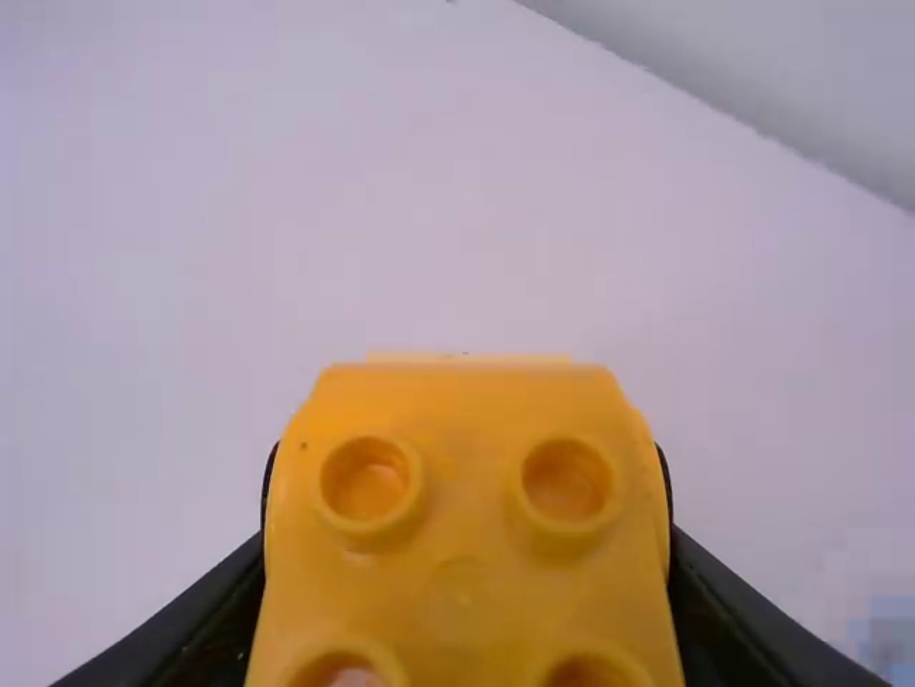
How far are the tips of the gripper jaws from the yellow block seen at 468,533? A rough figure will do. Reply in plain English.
The separation between the fingertips and the yellow block seen at 468,533 measures 4 centimeters.
